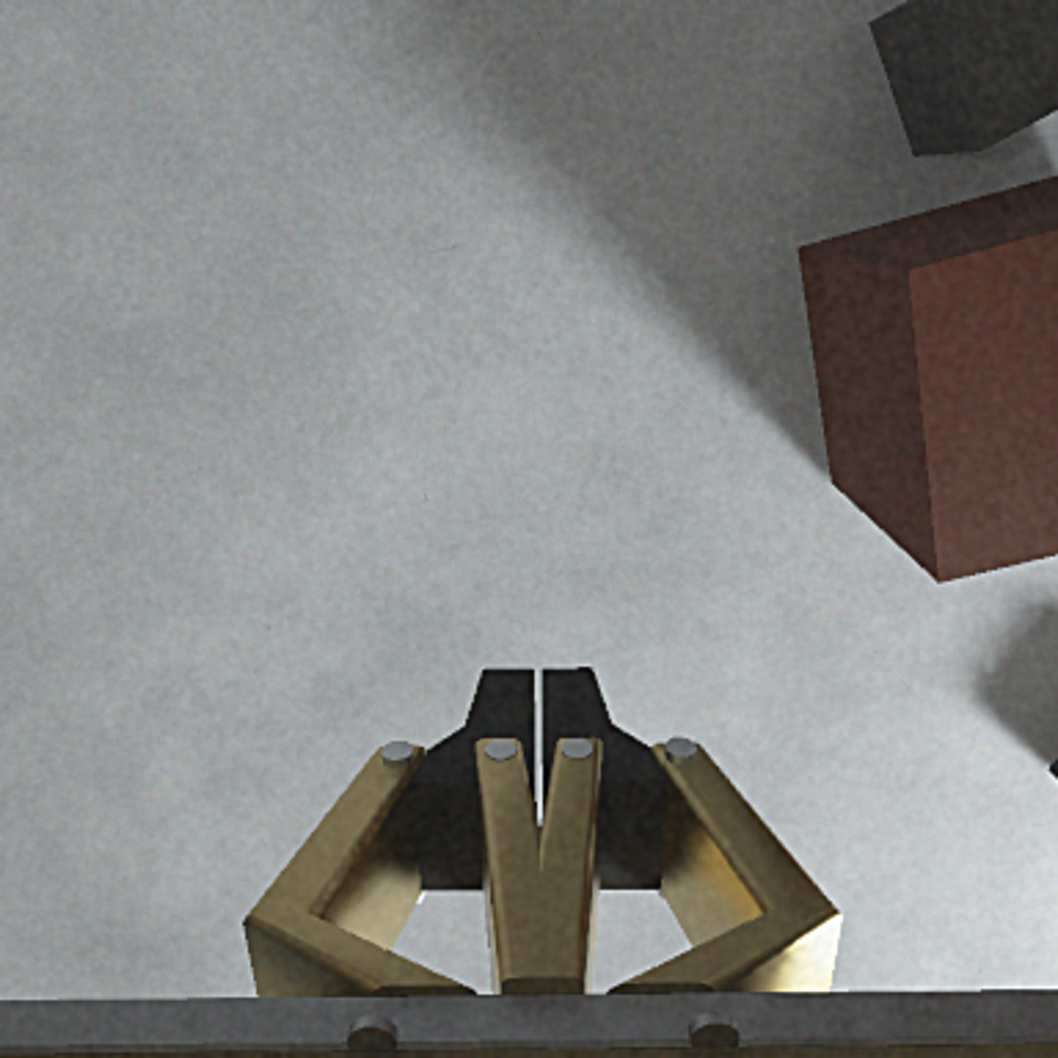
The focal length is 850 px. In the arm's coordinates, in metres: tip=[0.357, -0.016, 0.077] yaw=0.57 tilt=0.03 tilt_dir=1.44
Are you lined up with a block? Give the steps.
Block: pixel (993, 64)
Where the gripper would land: (531, 570)
Error right in the picture ≈ 0.081 m
Error up in the picture ≈ 0.107 m
Picture right, in the arm's axes = (cos(yaw), sin(yaw)) = (cos(0.57), sin(0.57)) = (0.842, 0.540)
Picture up, in the arm's axes = (-sin(yaw), cos(yaw)) = (-0.540, 0.842)
Move = error right · picture right + error up · picture up = 0.081 · (0.842, 0.540) + 0.107 · (-0.540, 0.842) = (0.010, 0.134) m
New position = tip + move = (0.357, -0.016) + (0.010, 0.134) = (0.367, 0.118) m
Distance to move = √(0.010² + 0.134²) = 0.134 m
Lined up (within 0.02 m)? 0.134 ≥ 0.02, so no
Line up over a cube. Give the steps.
Cube: pixel (1031, 367)
Where the gripper would land: (531, 570)
Error right in the picture ≈ 0.082 m
Error up in the picture ≈ 0.061 m
Picture right, in the arm's axes = (cos(yaw), sin(yaw)) = (cos(0.57), sin(0.57)) = (0.842, 0.540)
Picture up, in the arm's axes = (-sin(yaw), cos(yaw)) = (-0.540, 0.842)
Move = error right · picture right + error up · picture up = 0.082 · (0.842, 0.540) + 0.061 · (-0.540, 0.842) = (0.036, 0.096) m
New position = tip + move = (0.357, -0.016) + (0.036, 0.096) = (0.393, 0.080) m
Distance to move = √(0.036² + 0.096²) = 0.103 m
Lined up before moving (within 0.02 m)? 0.103 ≥ 0.02, so no
